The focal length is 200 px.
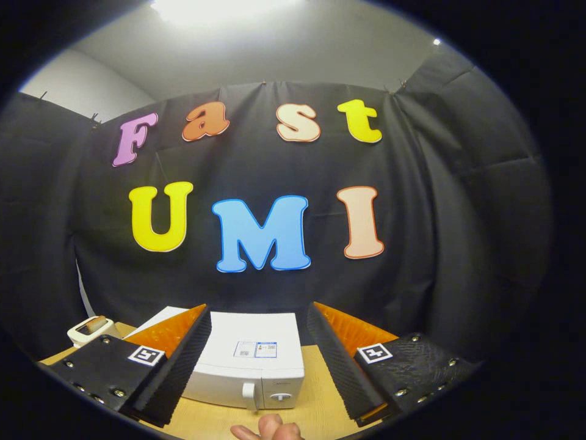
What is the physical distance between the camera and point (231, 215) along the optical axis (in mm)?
670

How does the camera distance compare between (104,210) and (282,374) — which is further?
(104,210)

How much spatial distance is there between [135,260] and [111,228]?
221mm

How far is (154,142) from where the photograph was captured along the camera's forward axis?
67.9 cm

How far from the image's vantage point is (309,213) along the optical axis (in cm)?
68.9

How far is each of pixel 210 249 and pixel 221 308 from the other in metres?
0.261

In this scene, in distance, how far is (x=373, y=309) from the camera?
67.4cm

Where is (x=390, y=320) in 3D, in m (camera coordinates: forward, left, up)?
(0.663, -0.430, -0.464)

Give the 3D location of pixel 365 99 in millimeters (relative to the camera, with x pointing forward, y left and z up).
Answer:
(752, -381, 663)

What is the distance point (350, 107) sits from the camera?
74.4 cm

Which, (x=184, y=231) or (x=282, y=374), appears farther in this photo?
(x=184, y=231)

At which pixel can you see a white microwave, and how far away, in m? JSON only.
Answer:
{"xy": [251, 360], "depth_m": 0.272}

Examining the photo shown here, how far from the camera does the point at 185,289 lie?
632 mm

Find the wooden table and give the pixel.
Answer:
(317,409)

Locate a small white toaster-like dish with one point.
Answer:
(90, 330)

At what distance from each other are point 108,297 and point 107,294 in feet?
0.063

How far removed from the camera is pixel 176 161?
678 mm

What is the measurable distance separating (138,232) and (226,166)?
1.565ft

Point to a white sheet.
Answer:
(159, 319)

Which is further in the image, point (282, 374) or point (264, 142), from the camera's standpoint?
point (264, 142)

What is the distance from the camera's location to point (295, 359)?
28.5 centimetres
